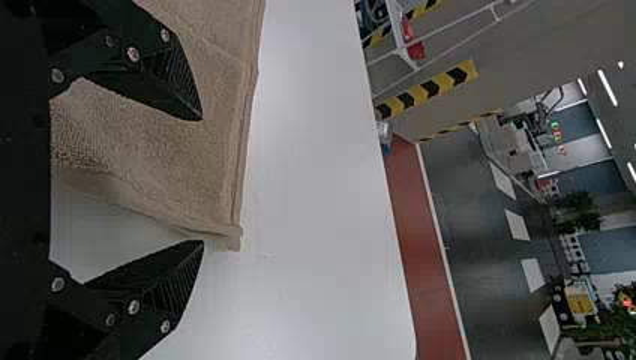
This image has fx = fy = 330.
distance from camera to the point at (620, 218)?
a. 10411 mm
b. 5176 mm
a
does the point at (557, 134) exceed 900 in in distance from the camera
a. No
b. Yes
a
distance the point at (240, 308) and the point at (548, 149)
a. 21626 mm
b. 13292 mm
b
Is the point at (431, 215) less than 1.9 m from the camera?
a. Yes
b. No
b
